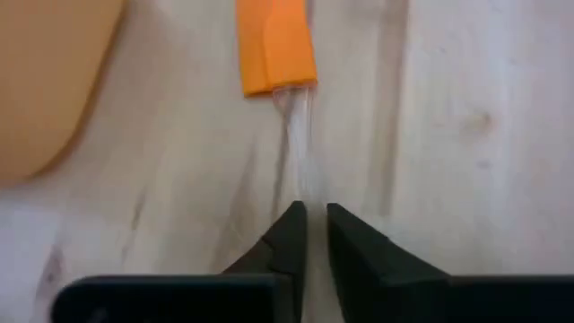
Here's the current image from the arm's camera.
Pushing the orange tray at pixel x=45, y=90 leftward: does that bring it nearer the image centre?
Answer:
no
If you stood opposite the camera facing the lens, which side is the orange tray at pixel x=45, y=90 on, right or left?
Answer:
right
